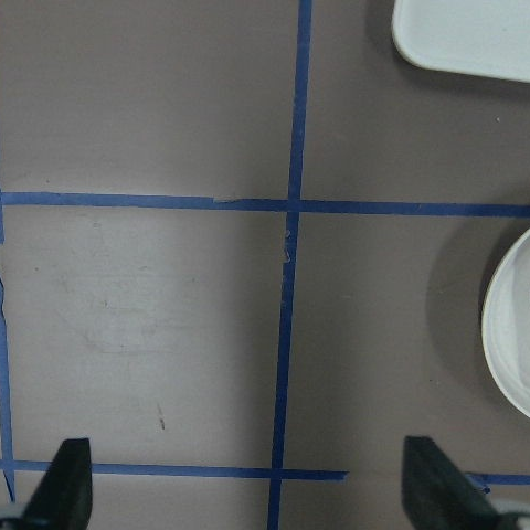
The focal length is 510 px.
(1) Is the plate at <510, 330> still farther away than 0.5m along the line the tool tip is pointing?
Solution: no
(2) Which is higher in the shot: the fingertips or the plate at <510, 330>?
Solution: the plate at <510, 330>
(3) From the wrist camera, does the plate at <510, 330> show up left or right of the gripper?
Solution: right
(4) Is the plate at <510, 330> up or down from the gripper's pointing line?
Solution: down
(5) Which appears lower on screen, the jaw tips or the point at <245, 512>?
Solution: the point at <245, 512>
